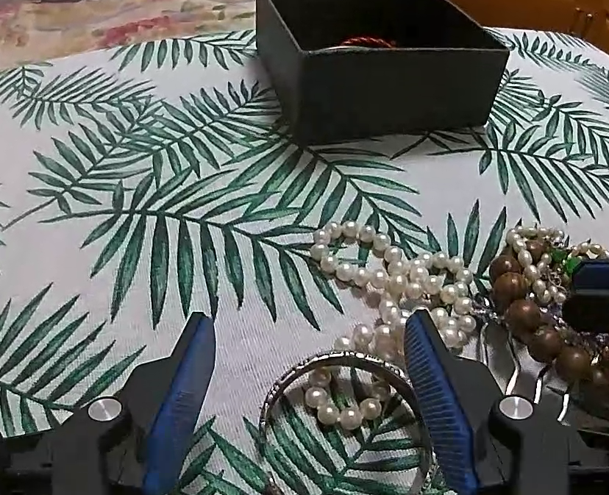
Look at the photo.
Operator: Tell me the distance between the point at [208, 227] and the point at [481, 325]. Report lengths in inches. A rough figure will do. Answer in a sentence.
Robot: The segment joining the point at [208, 227] and the point at [481, 325] has a length of 5 in.
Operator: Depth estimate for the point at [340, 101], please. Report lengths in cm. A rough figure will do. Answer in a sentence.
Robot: The distance from the camera to the point at [340, 101] is 23 cm.
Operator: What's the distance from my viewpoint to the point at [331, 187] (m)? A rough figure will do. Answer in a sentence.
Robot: The range from the camera to the point at [331, 187] is 0.23 m.
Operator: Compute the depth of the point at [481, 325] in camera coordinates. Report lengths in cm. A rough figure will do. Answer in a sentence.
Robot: From the viewpoint of this photo, the point at [481, 325] is 18 cm away.
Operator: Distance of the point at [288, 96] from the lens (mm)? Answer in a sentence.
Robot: Along the camera's viewing axis, the point at [288, 96] is 239 mm out.
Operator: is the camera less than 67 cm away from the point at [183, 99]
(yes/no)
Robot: Yes.
